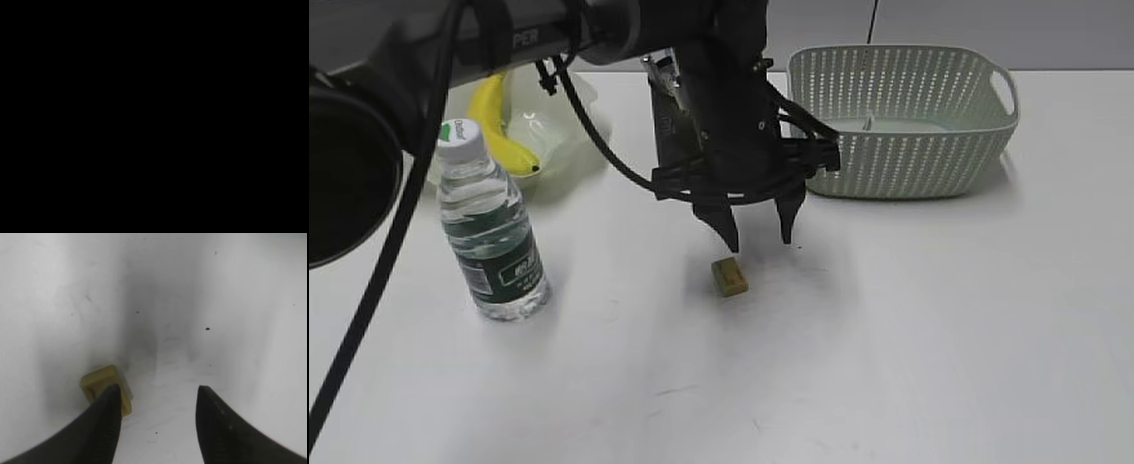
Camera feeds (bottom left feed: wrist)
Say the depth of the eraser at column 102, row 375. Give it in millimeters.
149
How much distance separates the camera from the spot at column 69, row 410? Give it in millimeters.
162
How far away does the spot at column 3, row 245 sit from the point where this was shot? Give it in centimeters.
12.1
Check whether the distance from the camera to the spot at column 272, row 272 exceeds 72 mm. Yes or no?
Yes.
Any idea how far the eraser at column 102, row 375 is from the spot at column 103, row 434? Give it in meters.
0.064
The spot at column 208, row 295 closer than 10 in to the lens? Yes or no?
Yes.
